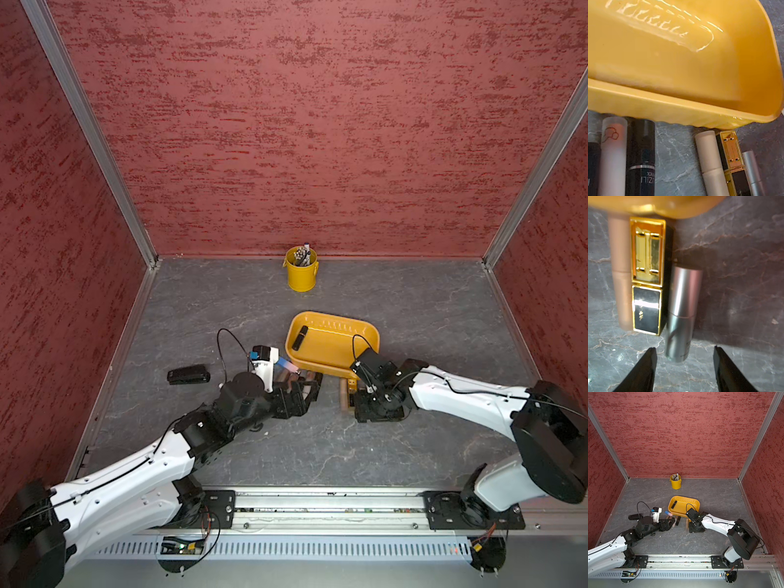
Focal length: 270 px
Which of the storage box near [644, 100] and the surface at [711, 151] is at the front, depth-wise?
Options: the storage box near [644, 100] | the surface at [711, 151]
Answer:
the storage box near [644, 100]
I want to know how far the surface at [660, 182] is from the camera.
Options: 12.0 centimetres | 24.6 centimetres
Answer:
24.6 centimetres
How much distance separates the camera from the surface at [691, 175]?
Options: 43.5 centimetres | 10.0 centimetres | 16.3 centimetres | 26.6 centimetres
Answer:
26.6 centimetres
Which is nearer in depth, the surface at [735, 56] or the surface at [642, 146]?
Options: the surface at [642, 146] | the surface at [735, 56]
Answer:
the surface at [642, 146]
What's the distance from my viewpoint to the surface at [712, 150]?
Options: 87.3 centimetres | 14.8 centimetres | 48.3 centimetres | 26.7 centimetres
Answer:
26.7 centimetres
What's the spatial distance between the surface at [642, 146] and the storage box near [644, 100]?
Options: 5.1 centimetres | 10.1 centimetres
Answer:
5.1 centimetres
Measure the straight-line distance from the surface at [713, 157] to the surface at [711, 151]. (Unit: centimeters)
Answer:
0.6 centimetres
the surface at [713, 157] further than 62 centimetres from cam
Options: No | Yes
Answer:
No
